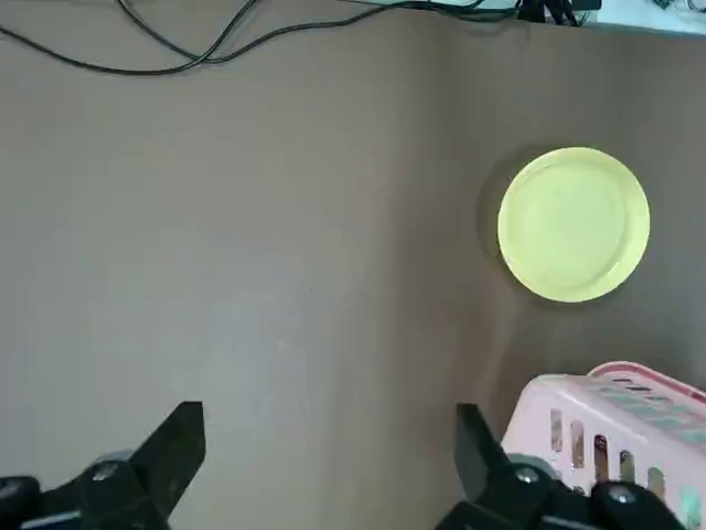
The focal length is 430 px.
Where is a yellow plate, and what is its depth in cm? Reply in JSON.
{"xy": [574, 224], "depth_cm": 52.9}
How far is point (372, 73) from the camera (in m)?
0.518
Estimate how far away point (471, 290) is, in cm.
53.6
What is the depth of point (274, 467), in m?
0.545
